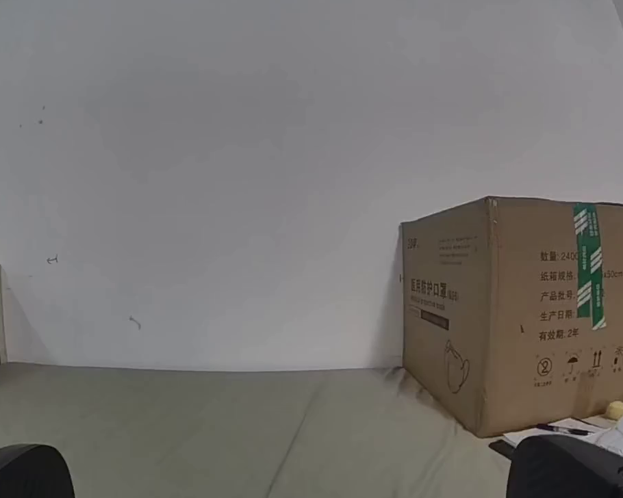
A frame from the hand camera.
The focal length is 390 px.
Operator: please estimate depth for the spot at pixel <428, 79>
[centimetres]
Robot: It's 135.3cm away.
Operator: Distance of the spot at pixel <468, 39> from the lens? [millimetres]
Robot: Close to 1372mm.
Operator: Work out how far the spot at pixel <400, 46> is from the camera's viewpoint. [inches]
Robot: About 53.2in from the camera.
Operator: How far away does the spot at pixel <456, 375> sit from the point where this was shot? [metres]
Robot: 0.852m or so.
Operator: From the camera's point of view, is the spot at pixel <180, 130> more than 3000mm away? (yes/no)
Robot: No.
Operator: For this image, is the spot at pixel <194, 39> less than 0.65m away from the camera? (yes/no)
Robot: No.
